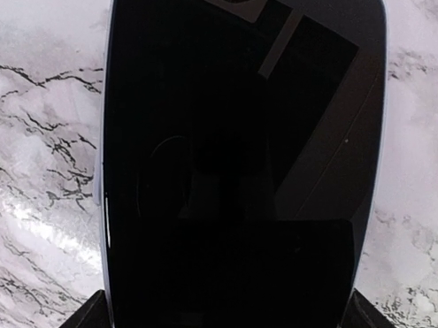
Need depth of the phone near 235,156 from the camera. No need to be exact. around 76 mm
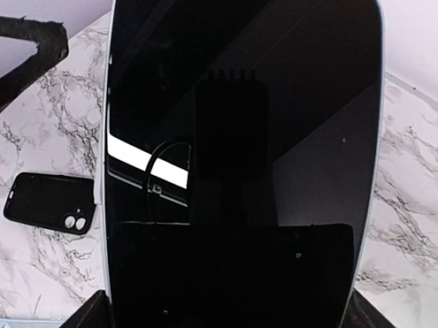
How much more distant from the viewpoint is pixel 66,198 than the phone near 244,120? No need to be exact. around 299 mm
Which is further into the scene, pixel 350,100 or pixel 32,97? pixel 32,97
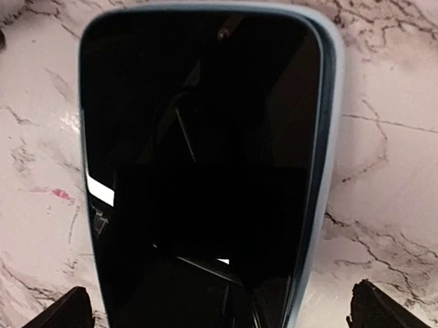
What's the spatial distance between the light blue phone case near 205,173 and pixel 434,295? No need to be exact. around 115 mm
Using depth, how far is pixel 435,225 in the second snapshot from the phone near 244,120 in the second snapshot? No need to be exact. around 368 mm
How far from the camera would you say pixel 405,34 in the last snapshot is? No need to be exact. around 81 mm
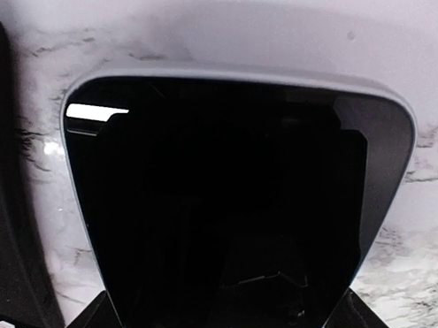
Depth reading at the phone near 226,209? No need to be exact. around 69 mm
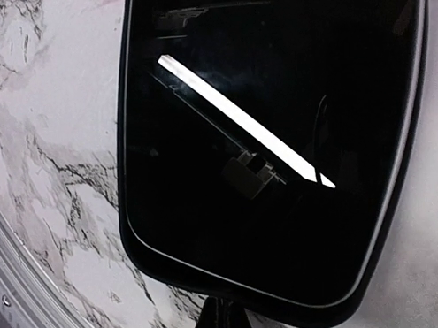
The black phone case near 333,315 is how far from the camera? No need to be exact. around 72 mm
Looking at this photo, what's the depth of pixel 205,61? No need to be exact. around 71 mm
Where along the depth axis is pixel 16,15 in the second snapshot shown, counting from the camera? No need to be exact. around 481 mm
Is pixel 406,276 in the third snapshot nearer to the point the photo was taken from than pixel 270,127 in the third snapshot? no
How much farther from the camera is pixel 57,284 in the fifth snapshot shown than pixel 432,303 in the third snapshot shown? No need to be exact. 34 mm
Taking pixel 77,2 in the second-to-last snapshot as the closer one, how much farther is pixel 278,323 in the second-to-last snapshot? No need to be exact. around 30 mm
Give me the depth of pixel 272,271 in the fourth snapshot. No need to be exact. around 79 mm
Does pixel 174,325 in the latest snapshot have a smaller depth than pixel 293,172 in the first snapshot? no
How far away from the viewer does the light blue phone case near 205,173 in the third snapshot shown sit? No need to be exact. around 91 mm
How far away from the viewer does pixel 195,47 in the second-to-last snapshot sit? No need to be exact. around 68 mm
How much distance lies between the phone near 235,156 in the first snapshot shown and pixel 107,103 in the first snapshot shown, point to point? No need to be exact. around 35 mm
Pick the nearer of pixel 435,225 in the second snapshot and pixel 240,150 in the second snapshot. pixel 240,150 in the second snapshot
